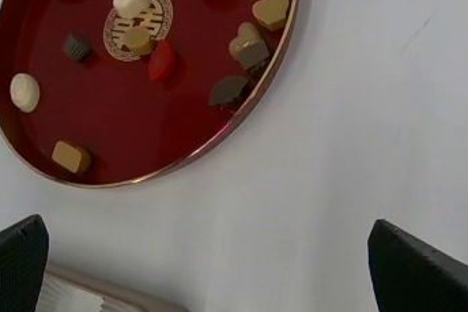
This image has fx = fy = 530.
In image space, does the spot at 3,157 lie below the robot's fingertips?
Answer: no
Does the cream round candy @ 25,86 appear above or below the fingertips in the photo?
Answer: above
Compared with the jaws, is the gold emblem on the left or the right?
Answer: left
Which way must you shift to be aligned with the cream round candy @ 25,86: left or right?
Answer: left
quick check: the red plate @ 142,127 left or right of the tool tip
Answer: left
